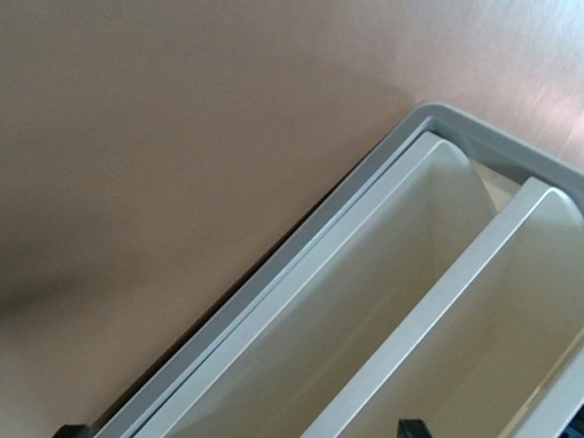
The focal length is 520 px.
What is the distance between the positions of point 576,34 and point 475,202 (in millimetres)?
236

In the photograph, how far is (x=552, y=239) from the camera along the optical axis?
0.300 m

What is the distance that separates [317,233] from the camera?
0.925ft

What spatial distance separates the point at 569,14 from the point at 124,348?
0.403 meters

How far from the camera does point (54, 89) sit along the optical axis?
0.487 feet

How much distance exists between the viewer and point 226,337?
269 millimetres

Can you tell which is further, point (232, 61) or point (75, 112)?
point (232, 61)

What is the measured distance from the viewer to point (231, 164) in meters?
0.224

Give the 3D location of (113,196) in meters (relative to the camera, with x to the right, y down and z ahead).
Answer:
(-0.065, -0.008, 0.187)

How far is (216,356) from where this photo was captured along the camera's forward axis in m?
0.265

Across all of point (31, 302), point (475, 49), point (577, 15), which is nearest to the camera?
point (31, 302)

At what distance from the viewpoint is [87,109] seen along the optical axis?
0.160 meters

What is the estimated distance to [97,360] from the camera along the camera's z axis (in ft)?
0.769

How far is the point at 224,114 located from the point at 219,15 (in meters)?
0.040

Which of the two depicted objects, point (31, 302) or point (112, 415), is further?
point (112, 415)

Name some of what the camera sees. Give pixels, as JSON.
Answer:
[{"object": "lowest drawer", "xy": [302, 372]}]

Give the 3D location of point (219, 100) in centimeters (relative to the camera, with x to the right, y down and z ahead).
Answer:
(-2.8, -4.5, 19.8)

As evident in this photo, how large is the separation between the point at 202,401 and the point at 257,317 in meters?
0.050
